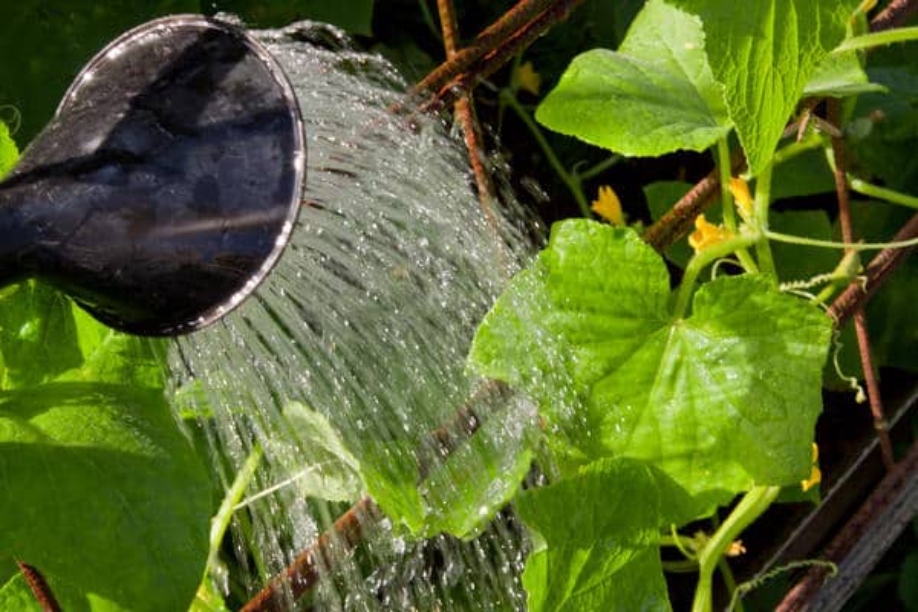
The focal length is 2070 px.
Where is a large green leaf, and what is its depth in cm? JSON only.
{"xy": [660, 364], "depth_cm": 80.5}
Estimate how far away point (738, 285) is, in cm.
79.9
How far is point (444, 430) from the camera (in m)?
0.81
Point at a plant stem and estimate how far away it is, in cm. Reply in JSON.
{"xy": [729, 202], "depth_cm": 86.3}
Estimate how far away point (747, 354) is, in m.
0.80
